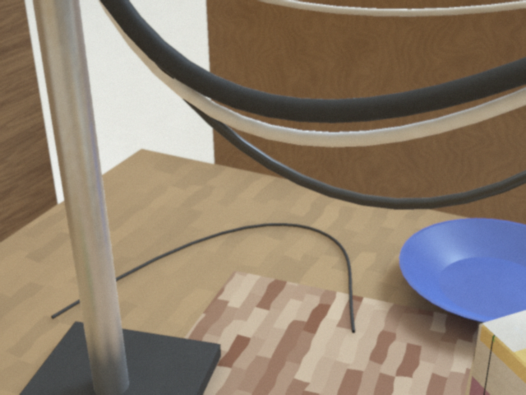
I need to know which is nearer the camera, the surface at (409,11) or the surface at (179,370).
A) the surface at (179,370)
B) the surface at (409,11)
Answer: B
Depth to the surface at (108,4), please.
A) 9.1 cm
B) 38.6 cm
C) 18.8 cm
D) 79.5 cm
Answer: B
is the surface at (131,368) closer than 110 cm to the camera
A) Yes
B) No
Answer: A
